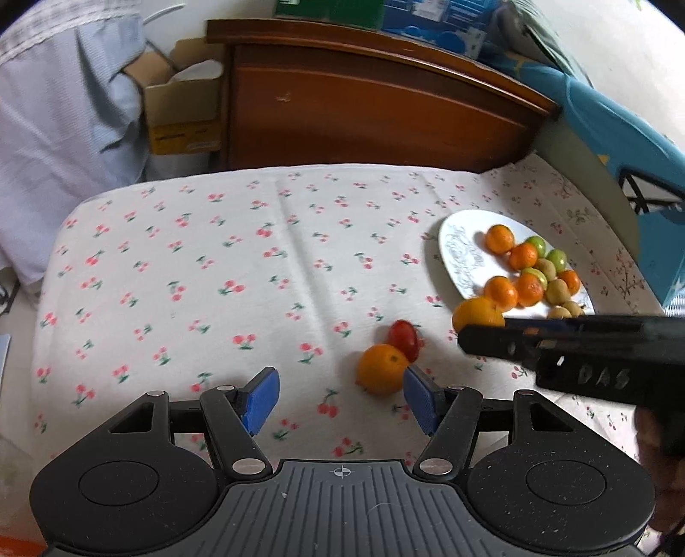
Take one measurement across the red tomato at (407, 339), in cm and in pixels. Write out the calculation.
Real size ≈ 2.5 cm
Edge pixels: (391, 326), (419, 349)
Apparent size = sqrt((419 - 391)^2 + (349 - 326)^2) = 36 px
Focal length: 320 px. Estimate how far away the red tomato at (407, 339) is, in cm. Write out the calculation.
Depth = focal length * real size / apparent size = 320 * 2.5 / 36 = 22.2 cm
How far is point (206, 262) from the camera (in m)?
0.231
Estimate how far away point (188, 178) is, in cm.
28.6
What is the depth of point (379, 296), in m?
0.247
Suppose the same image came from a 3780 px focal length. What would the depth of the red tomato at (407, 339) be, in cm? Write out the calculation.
Depth = focal length * real size / apparent size = 3780 * 2.5 / 36 = 262.5 cm
